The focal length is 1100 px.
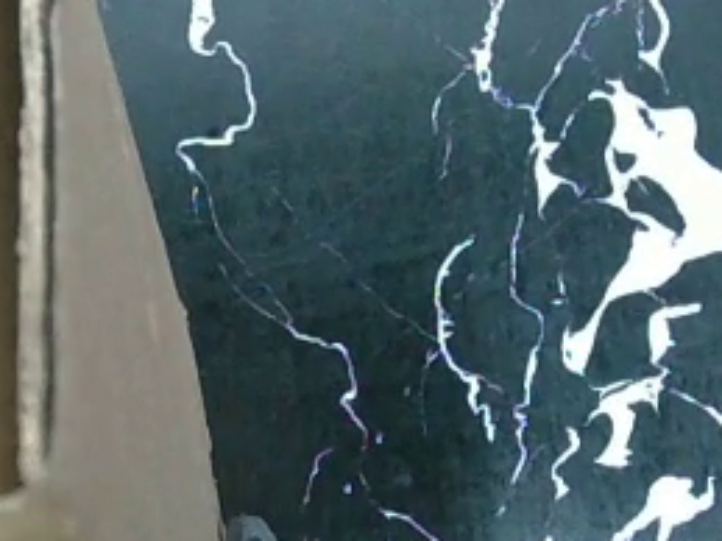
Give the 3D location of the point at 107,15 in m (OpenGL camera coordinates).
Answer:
(-0.054, 0.053, -0.232)

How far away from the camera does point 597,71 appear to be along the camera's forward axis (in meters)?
0.23

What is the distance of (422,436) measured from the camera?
8.46 inches

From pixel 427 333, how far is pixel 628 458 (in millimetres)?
45

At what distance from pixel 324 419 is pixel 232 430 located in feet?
0.06

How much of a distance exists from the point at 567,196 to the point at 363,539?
0.08m

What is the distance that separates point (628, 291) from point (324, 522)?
7.5cm

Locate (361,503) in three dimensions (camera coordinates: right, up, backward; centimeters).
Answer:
(0.0, -4.5, -21.2)

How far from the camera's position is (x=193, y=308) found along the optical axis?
0.22 m

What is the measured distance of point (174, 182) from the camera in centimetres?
22.5

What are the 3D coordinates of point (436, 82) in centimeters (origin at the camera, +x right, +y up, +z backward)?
(1.4, 3.7, -23.0)

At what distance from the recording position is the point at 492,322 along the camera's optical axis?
0.22 m

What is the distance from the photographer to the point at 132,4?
0.764 feet

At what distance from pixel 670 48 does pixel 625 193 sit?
3.1 cm

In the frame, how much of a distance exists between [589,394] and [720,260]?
37 mm

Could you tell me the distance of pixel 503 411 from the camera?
0.710ft

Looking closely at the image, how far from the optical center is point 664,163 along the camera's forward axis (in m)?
0.23

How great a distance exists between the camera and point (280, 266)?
0.727 feet
